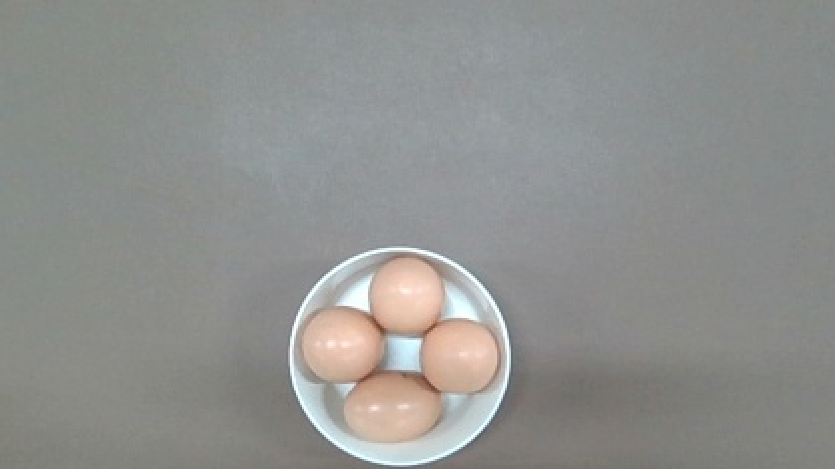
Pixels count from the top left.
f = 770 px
How wide does the egg at (392,408) measure in mm? 38
Estimate the actual length of the egg at (392,408). [mm] 54
what depth is the bowl at
[mm] 436
Is the width of the bowl above 70 millimeters? yes
What's the z-distance of the egg at (392,408) from the camera in mm? 422
